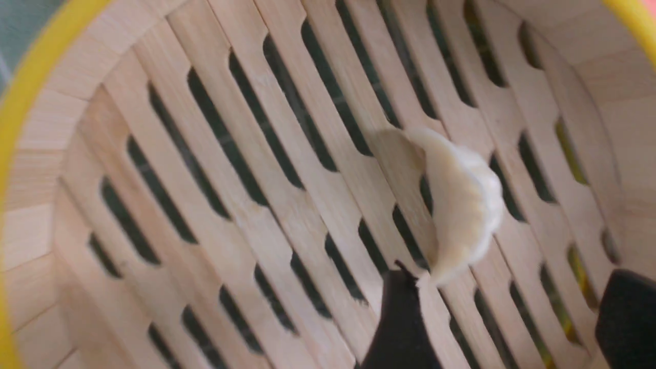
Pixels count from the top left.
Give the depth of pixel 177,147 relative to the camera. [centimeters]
16.1 cm
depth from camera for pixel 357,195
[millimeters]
170 mm
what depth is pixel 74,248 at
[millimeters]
157 mm
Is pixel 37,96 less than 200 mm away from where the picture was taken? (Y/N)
Y
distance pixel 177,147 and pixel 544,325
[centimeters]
15.3 cm
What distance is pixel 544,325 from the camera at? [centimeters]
17.9 cm
